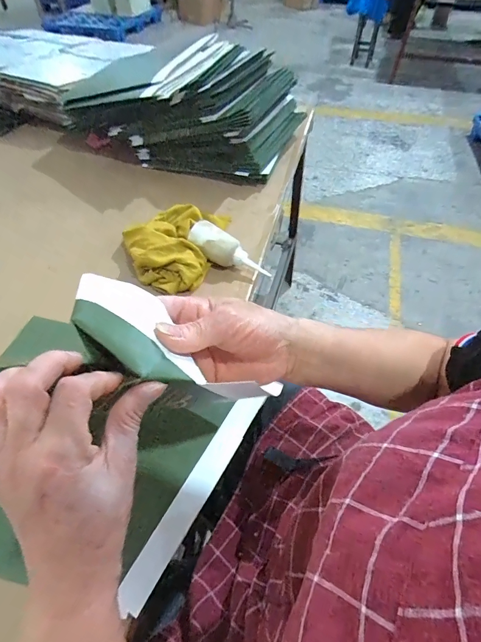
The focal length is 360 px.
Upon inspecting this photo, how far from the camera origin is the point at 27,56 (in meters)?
1.142

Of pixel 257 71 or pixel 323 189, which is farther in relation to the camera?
pixel 323 189

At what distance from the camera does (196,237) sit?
661 millimetres

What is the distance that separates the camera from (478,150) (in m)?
2.269

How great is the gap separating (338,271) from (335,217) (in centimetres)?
52.4

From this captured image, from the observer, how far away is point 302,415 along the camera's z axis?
1.717 ft

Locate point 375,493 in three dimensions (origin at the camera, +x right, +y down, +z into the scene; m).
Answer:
(0.067, 0.085, 0.177)

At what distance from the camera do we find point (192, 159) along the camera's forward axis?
0.873m

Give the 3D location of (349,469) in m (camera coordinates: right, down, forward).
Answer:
(0.063, 0.086, 0.205)

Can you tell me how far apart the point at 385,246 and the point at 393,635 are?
1.968 metres

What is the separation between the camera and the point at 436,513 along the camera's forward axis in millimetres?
145

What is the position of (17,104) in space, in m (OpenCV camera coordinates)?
(-0.644, -0.626, 1.031)

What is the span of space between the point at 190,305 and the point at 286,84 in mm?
894

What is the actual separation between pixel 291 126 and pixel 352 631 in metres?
1.116

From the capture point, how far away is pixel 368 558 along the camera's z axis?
0.151 meters

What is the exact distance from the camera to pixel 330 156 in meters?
2.627

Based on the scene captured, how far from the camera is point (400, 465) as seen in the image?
0.593 feet

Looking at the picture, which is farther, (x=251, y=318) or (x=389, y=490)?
(x=251, y=318)

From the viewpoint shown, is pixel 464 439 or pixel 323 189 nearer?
pixel 464 439

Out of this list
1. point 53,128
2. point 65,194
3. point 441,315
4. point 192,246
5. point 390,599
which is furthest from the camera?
point 441,315

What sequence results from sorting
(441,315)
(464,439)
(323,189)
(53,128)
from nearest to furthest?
(464,439)
(53,128)
(441,315)
(323,189)

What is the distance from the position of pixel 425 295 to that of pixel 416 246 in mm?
364

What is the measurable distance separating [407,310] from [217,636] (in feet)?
4.962
